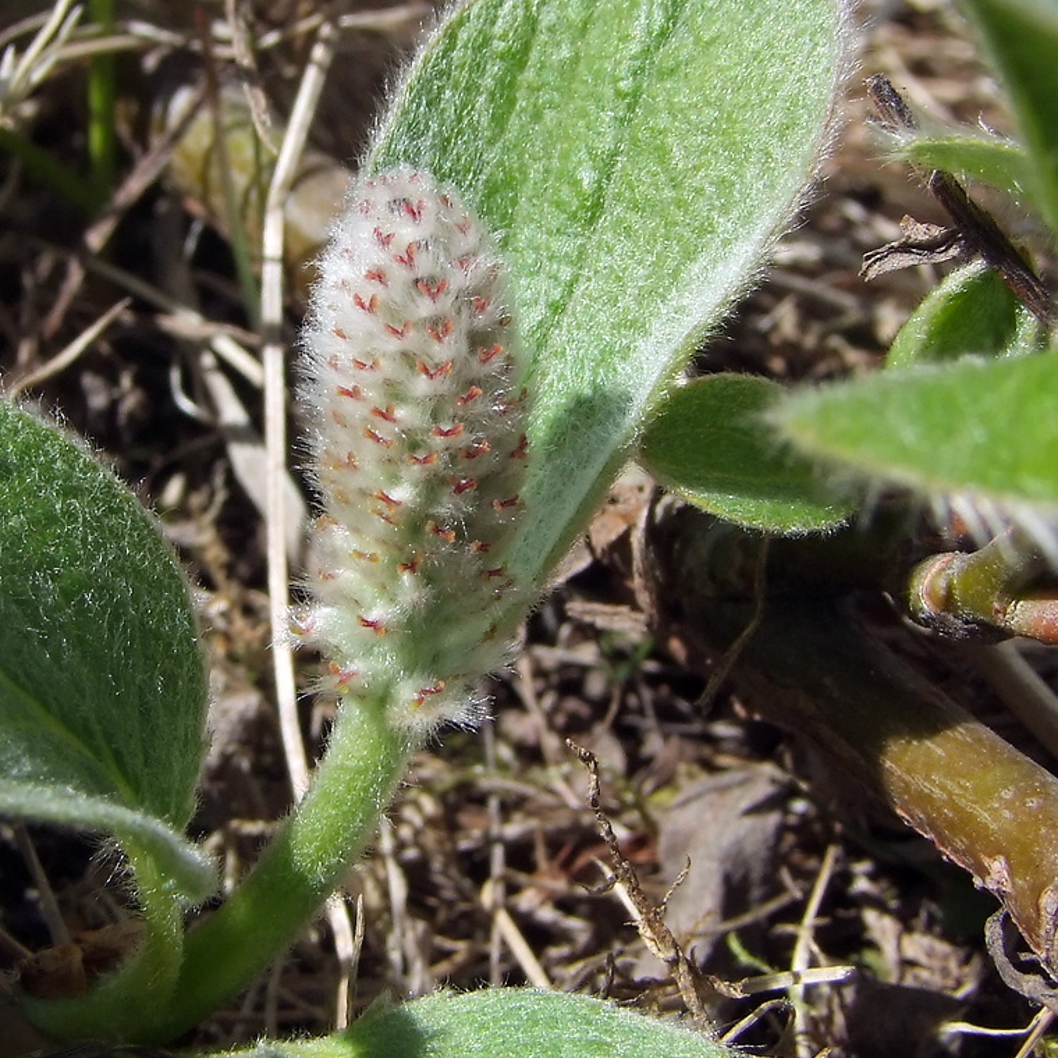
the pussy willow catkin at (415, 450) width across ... 0.9 cm.
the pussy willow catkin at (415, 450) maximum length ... 2.4 cm.
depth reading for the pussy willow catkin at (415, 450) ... 11.4 cm.
